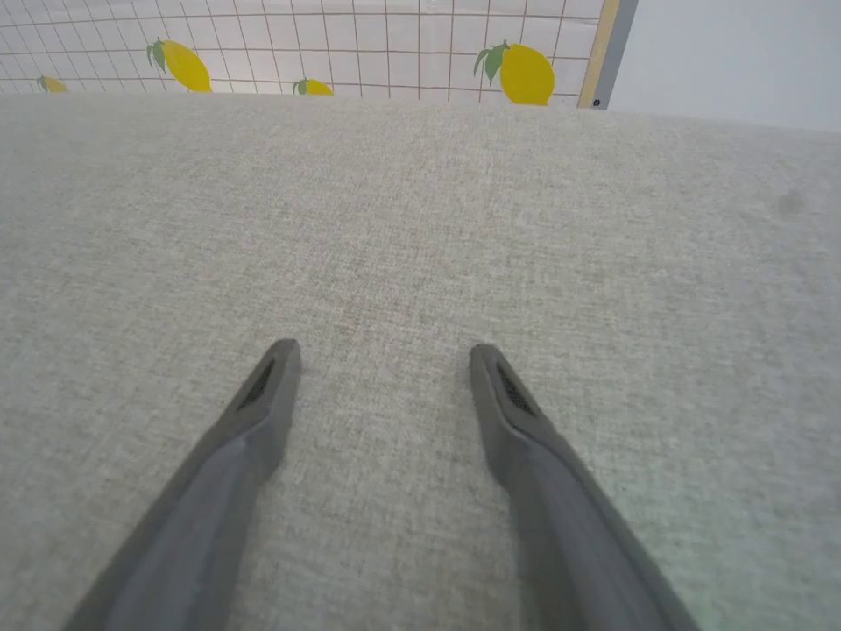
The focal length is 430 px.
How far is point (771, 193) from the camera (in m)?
0.154
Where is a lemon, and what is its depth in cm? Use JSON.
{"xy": [522, 64], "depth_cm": 63.0}
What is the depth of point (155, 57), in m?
0.790
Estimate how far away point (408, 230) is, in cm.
14.6
